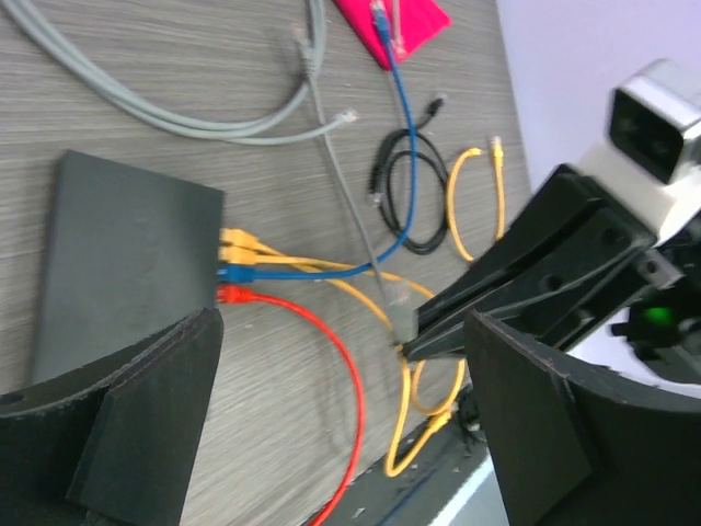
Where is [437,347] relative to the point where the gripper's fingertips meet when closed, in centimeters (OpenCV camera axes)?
(4.7, 2.4, 6.9)

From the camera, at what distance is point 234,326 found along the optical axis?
12.90 inches

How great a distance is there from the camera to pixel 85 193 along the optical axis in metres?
0.243

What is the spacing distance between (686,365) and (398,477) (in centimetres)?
27.9

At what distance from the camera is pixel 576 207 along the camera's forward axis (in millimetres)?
209

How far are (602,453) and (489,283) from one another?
0.160 meters

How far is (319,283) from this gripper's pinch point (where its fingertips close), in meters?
0.243

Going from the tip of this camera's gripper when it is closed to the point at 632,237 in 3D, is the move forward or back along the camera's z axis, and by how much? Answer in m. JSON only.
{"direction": "forward", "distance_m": 0.045}

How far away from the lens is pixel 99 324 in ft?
0.793

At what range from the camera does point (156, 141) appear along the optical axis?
0.297 metres

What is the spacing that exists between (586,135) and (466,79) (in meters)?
0.240

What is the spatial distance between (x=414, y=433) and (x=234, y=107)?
0.369 meters

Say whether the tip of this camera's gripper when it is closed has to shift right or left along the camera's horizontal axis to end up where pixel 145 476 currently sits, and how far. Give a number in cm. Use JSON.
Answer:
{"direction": "left", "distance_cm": 4.1}

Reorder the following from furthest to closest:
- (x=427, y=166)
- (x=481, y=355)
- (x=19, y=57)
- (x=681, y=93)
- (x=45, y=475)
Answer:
(x=427, y=166)
(x=19, y=57)
(x=681, y=93)
(x=481, y=355)
(x=45, y=475)

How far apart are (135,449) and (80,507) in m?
0.015

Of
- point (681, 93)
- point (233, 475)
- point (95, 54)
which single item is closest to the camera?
point (681, 93)

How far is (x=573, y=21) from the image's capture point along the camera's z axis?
26.56 inches

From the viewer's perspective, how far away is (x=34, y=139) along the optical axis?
24.8cm

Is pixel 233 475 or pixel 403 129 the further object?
pixel 403 129

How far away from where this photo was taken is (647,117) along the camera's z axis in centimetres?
18.5

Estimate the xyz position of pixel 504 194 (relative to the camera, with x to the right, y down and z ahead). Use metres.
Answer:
(0.237, -0.110, 0.667)

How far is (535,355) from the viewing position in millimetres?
97

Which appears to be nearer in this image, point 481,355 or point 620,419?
point 620,419

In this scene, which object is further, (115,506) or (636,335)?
(636,335)

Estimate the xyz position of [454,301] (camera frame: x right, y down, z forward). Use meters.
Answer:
(0.053, 0.019, 0.221)

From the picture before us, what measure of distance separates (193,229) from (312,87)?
0.189m

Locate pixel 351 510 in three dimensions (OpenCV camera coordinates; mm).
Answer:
(-1, 225, 392)
